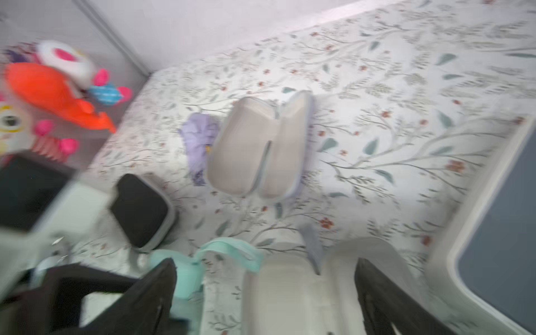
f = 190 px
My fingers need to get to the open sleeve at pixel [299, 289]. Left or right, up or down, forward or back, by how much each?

3.8 centimeters right, 13.1 centimeters down and 7.1 centimeters forward from the fingertips.

